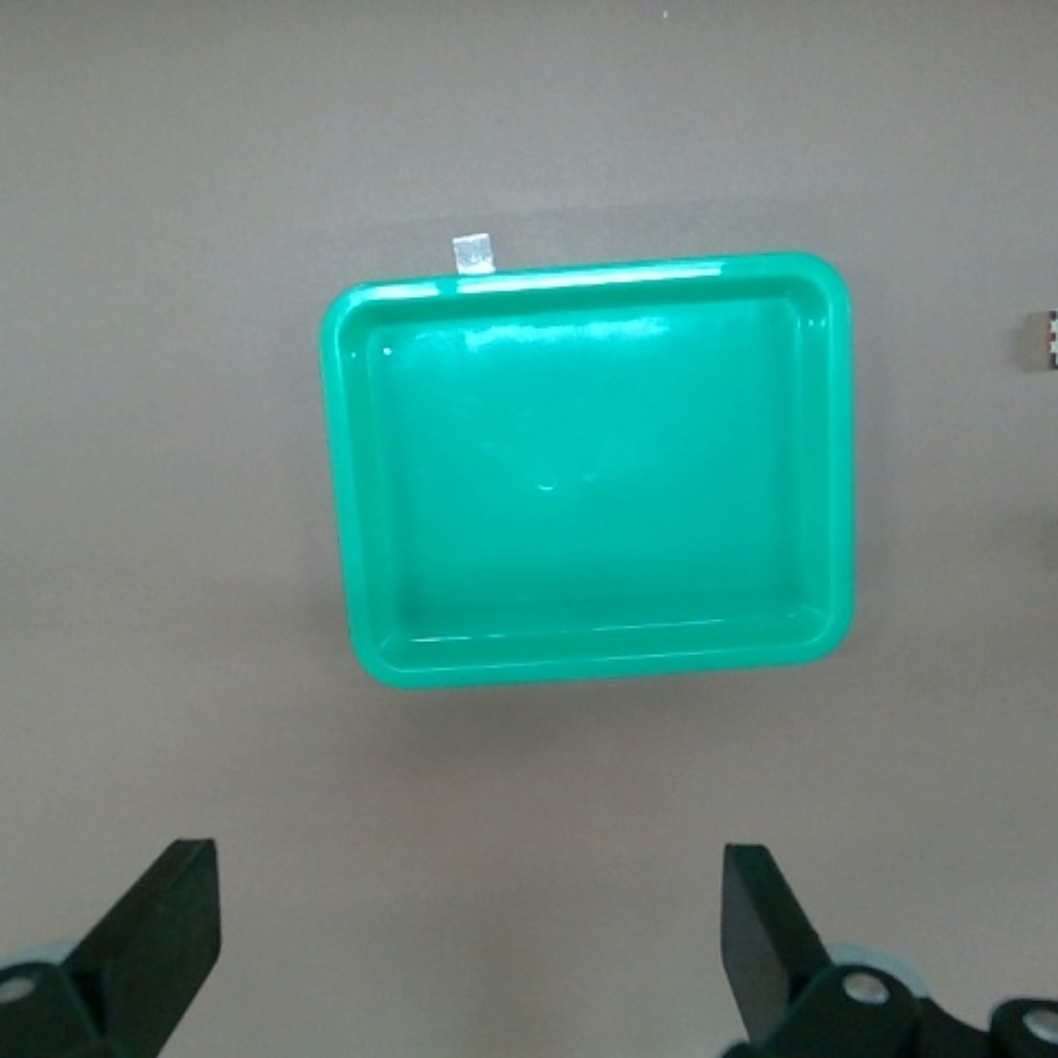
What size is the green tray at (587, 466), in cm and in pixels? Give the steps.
Actual size ≈ 33.3 cm
Edge pixels: (332, 487), (854, 456)
Size in the image = sqrt((854 - 332)^2 + (487 - 456)^2) = 523 px
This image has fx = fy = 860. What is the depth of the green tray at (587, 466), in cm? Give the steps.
Distance from the camera = focal length * actual size / size in the image = 860 * 33.3 / 523 = 54.8 cm
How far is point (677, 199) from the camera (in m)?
0.543
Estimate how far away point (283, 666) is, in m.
0.596
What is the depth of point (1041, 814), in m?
0.612
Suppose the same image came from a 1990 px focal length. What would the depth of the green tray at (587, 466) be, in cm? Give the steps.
Distance from the camera = focal length * actual size / size in the image = 1990 * 33.3 / 523 = 126.7 cm
